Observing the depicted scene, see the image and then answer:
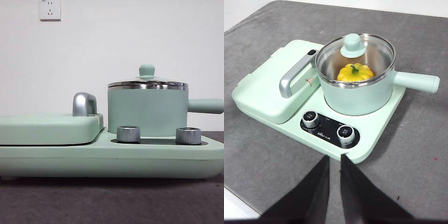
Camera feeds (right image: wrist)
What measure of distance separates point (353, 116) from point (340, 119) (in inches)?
1.14

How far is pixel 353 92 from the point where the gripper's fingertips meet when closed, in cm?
27.0

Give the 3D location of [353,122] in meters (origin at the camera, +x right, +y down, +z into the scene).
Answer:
(0.036, 0.021, 0.430)

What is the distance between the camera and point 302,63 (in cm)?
46.6

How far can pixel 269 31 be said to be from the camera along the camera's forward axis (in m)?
0.854

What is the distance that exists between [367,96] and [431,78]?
116mm

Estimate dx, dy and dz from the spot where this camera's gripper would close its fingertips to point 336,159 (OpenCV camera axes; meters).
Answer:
(0.001, 0.060, 0.274)

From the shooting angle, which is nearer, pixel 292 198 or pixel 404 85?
pixel 292 198

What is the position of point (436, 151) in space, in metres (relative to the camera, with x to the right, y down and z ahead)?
(0.199, 0.078, 0.420)

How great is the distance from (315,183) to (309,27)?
0.827 meters

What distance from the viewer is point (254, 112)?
46.9 centimetres

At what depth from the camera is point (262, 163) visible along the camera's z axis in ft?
1.509

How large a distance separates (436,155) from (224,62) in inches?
28.65

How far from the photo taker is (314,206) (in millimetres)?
77

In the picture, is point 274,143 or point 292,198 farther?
point 274,143

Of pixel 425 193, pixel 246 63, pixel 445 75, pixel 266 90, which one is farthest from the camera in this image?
pixel 246 63

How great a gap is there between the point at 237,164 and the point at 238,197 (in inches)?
3.02

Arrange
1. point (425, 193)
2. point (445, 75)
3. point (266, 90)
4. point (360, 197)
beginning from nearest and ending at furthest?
1. point (360, 197)
2. point (425, 193)
3. point (266, 90)
4. point (445, 75)

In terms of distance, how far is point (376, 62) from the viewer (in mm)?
440

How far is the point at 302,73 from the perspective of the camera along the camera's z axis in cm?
47.4

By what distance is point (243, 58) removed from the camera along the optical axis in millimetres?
751

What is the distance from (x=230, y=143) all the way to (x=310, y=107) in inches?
8.63

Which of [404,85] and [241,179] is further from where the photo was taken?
[241,179]

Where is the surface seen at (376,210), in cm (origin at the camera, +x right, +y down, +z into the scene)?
(1.3, 3.2, 7.0)

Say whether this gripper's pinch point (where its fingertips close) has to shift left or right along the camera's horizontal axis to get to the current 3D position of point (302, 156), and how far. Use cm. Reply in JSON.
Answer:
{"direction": "left", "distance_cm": 7.1}

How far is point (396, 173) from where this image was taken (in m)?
0.403

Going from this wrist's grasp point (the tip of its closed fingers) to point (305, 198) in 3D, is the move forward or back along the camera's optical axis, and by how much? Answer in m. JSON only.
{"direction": "back", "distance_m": 0.046}
